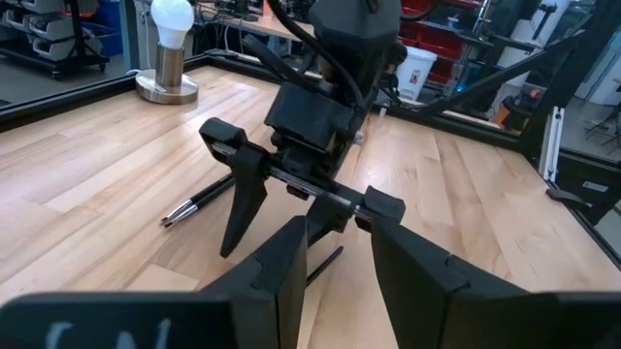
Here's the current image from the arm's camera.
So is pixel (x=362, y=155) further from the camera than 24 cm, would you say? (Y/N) Y
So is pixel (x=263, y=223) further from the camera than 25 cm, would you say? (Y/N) Y
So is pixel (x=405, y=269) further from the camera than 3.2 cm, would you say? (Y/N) Y
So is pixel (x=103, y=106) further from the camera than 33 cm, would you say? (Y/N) Y
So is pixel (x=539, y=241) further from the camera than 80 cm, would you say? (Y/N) N
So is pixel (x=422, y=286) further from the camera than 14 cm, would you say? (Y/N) N
